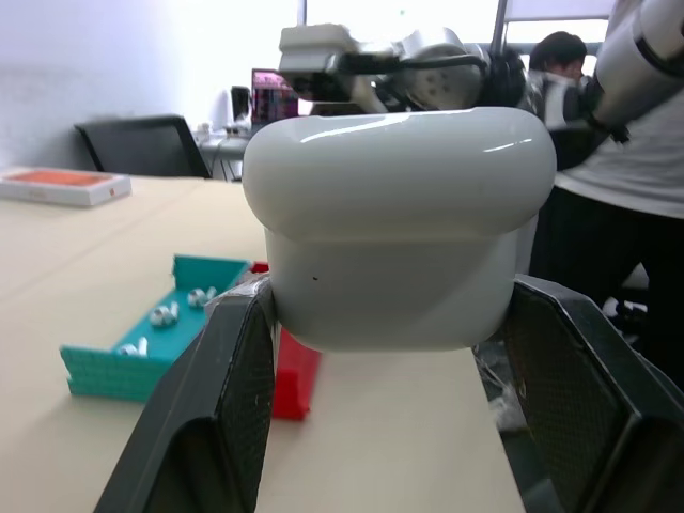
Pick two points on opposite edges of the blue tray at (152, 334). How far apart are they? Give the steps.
True size: about 17.0 cm
Endpoints: (78, 394), (245, 260)
Apparent size = sqrt((245 - 78)^2 + (394 - 260)^2) = 214 px
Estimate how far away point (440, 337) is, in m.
0.088
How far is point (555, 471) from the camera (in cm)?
7.2
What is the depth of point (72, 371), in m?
0.265
